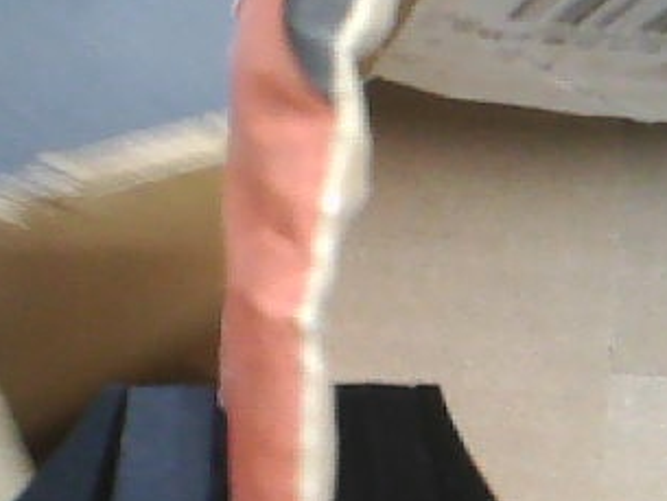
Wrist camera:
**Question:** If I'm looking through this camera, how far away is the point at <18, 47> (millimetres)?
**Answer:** approximately 671 millimetres

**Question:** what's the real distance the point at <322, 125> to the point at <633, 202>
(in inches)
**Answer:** approximately 5.5 inches

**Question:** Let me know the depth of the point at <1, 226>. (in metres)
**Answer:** approximately 0.388 metres

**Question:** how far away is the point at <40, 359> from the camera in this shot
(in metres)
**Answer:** approximately 0.466 metres

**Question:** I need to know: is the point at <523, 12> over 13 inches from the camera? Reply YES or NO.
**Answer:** NO

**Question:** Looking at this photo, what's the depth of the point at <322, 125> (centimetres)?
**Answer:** approximately 10.6 centimetres

